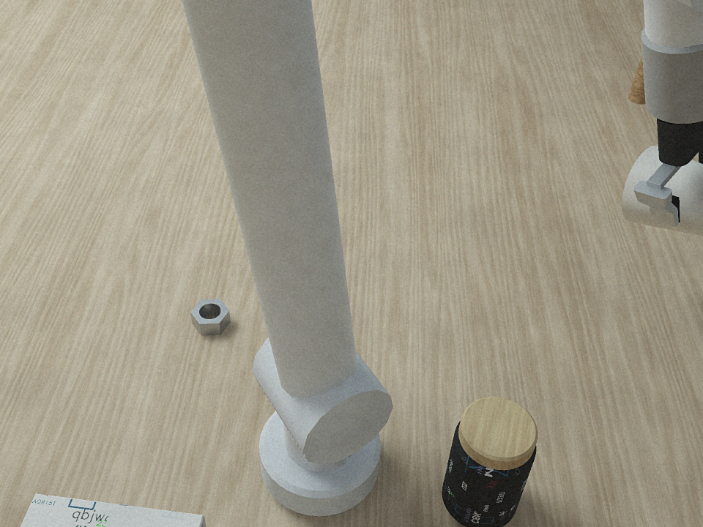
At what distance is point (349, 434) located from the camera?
56.6cm

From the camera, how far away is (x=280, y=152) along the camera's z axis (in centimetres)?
38.3

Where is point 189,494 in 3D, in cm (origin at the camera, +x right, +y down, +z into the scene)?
(-13.0, 18.6, 63.0)

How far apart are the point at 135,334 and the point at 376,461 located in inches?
10.85

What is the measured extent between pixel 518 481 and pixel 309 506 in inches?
6.36

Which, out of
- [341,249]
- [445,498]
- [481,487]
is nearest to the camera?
[341,249]

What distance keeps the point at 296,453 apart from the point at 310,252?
0.736 ft

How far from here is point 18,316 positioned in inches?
29.99

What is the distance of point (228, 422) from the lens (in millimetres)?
682

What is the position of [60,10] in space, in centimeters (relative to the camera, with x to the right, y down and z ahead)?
(-45.8, -39.8, 123.2)

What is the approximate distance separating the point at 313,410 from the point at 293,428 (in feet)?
0.088

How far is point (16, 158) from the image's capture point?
947mm

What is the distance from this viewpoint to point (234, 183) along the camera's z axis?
0.410 metres

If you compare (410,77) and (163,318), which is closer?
(163,318)

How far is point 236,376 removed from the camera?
719 mm

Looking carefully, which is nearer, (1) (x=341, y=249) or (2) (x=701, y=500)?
(1) (x=341, y=249)

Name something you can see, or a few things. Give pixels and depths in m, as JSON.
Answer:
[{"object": "jar", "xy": [489, 462], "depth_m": 0.552}]

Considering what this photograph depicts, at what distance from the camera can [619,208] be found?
92.1 centimetres
